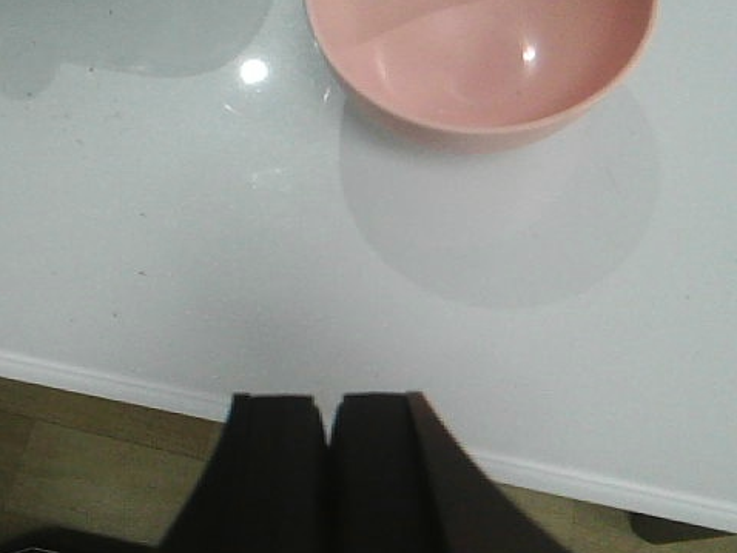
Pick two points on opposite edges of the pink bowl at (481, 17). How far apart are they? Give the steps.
True span ≈ 12.6 cm
Opposite edges: (312, 21), (652, 21)
Apparent span = 652 - 312 = 340 px
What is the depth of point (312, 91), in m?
0.35
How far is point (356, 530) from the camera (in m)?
0.08
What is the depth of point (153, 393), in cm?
30.5
